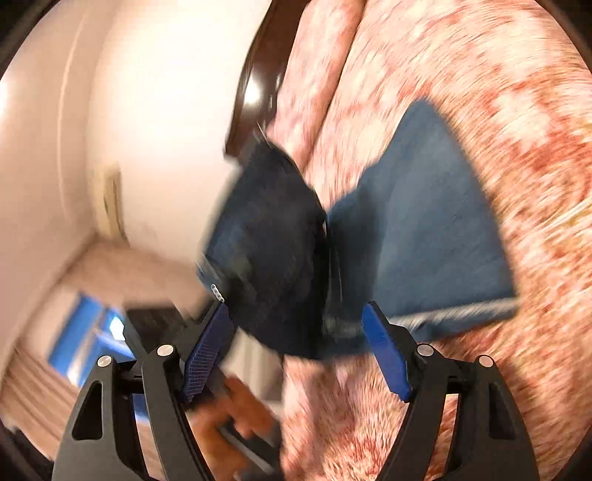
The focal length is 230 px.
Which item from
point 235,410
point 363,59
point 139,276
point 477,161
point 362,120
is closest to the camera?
point 477,161

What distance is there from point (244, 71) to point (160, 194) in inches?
60.83

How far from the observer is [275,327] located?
22.5cm

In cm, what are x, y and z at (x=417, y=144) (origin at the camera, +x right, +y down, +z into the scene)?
(12.0, -10.2, 18.7)

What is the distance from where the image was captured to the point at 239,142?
1.831 metres

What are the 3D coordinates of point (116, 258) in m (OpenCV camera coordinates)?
(-2.196, 0.131, 2.154)

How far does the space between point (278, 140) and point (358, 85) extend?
86.1cm

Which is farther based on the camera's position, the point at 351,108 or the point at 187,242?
the point at 187,242

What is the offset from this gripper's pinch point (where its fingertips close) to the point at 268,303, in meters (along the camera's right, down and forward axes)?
(-0.028, 0.017, 0.085)

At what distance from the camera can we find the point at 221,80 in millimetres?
1556

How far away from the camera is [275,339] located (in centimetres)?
22.8

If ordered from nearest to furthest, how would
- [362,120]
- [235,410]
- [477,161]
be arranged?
[477,161] < [235,410] < [362,120]

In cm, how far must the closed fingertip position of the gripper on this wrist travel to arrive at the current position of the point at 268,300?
9.0

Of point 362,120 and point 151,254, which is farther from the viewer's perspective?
point 151,254

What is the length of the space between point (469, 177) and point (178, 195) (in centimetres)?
252.5

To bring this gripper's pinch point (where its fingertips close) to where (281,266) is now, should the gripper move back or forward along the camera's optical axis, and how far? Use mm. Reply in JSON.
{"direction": "forward", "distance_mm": 86}

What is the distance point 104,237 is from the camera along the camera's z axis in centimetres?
225.6

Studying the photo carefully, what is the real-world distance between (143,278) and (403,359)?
2.694 metres

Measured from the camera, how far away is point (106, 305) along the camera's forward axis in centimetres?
170.5

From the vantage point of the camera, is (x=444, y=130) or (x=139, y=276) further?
(x=139, y=276)

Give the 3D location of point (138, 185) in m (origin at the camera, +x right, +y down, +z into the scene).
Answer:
(-1.790, -0.705, 2.069)

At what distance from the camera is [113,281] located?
1885mm

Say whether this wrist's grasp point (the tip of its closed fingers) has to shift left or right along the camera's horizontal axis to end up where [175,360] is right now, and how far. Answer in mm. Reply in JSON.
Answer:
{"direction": "left", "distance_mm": 44}

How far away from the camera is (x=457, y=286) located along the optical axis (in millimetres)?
124

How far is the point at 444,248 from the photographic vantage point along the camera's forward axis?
0.142 meters

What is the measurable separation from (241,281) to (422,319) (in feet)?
0.516

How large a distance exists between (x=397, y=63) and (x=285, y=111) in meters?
1.193
